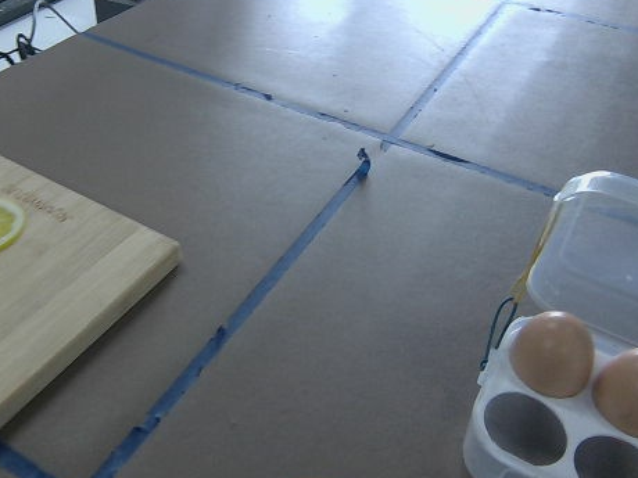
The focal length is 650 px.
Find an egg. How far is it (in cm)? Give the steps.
Position in the image: (552, 348)
Edge pixels: (552, 311), (552, 396)
Size in the image = 396 - 311 = 85 px
Real size ≈ 4.7 cm
Distance from the camera = focal length × real size / size in the image = 650 × 4.7 / 85 = 35.9 cm
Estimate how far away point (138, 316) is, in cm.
42.5
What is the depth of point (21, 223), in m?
0.466
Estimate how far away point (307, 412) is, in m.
0.372
